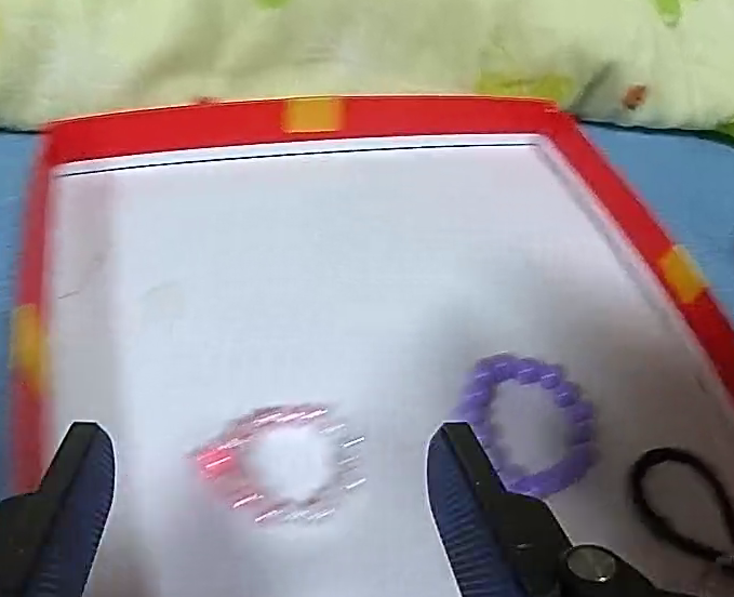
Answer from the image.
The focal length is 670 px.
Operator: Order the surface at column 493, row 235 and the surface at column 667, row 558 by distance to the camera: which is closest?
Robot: The surface at column 667, row 558
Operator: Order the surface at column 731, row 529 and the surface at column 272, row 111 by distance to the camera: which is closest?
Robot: The surface at column 731, row 529
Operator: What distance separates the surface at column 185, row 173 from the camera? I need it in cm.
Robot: Approx. 29.0 centimetres
